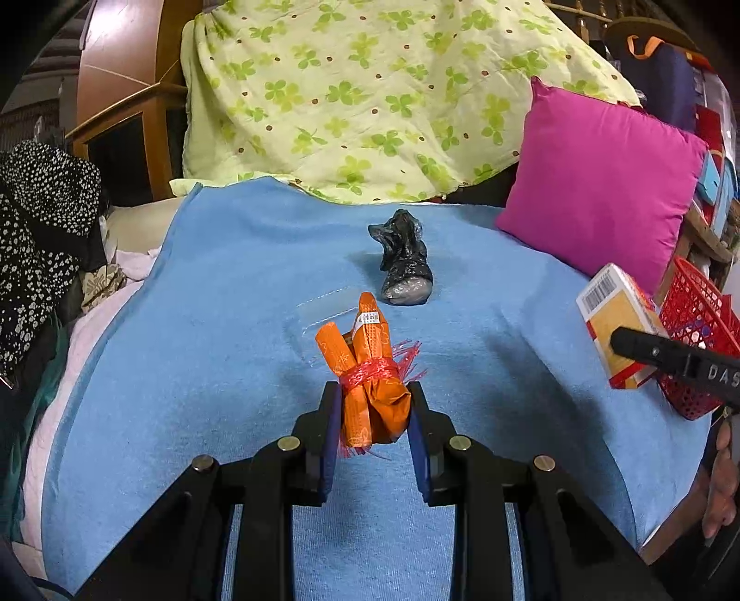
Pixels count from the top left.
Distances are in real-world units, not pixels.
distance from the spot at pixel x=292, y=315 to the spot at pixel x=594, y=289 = 29.2cm
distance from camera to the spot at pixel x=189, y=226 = 45.6cm
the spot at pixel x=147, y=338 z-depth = 27.2cm
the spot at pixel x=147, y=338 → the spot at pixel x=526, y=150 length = 70.0cm
